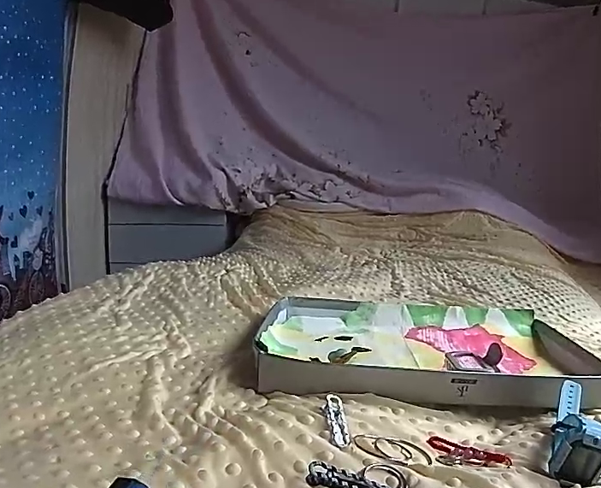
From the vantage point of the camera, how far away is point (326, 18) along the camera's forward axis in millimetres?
1883

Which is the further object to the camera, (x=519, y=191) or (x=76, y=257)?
(x=519, y=191)

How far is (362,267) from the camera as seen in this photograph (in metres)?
1.019

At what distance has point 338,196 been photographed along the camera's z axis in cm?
160.1

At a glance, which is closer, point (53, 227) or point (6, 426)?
point (6, 426)

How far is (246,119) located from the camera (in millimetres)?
1776

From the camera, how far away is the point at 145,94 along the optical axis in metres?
1.730

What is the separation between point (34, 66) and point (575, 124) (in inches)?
70.38

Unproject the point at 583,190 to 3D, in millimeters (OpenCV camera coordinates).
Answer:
(1032, -233, 1749)

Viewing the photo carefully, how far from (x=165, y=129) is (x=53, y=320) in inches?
47.98

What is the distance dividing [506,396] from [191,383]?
0.288 metres

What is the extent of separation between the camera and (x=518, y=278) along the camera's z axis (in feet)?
3.355

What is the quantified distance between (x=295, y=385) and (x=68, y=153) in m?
1.292

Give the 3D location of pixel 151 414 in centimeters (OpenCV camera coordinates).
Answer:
(-12.1, 13.0, 39.2)

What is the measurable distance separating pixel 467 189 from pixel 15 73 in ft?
4.157

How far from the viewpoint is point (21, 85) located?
1.102 metres

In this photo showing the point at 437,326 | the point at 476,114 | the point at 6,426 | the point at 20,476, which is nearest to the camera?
the point at 20,476

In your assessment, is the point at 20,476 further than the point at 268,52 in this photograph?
No

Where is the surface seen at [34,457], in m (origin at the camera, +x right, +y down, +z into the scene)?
(-0.189, 0.137, 0.309)

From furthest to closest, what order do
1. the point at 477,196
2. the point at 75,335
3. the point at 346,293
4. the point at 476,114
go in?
1. the point at 476,114
2. the point at 477,196
3. the point at 346,293
4. the point at 75,335

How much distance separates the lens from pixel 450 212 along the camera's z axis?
4.871 ft

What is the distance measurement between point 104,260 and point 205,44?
2.785ft

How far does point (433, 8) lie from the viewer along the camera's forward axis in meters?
1.871
